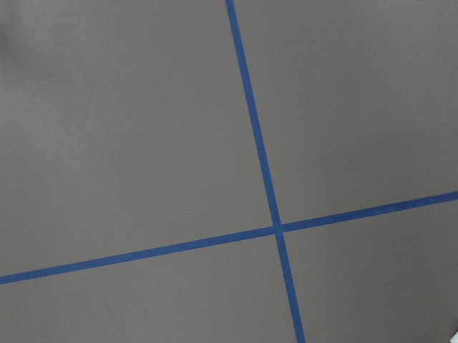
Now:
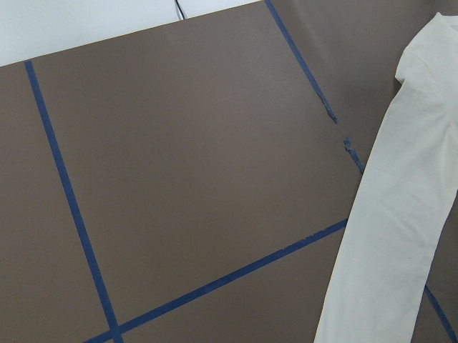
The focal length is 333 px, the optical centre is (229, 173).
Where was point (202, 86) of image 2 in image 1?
out of view
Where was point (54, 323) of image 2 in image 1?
[223, 206]
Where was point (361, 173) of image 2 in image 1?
out of view
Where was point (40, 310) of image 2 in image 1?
[212, 191]
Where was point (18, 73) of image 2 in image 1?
out of view
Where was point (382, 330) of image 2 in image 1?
out of view
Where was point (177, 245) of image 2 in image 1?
[352, 160]
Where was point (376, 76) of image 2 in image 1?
out of view
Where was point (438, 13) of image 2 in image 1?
out of view
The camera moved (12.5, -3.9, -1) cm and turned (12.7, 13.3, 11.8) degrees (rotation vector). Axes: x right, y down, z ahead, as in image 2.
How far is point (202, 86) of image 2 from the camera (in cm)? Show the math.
Same point in image 1: out of view, so can't triangulate
Depth ~ 51.4 cm
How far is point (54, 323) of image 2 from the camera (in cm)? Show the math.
Same point in image 1: (223, 206)
Lens distortion: small
With the camera's turn undone = (223, 206) rotated by (-12.7, -13.3, -11.8) degrees = (158, 295)
Parallax in x = 158 - 54 = 104 px
Pixels from centre = 158 - 229 = -71 px
Depth = (focal length * move right - pixels from centre * move ahead) / parallax = (333 * 12.5 - (-71) * (-1)) / 104 = (4162.5 - 71) / 104 = 4091.5 / 104 = 39.3 cm
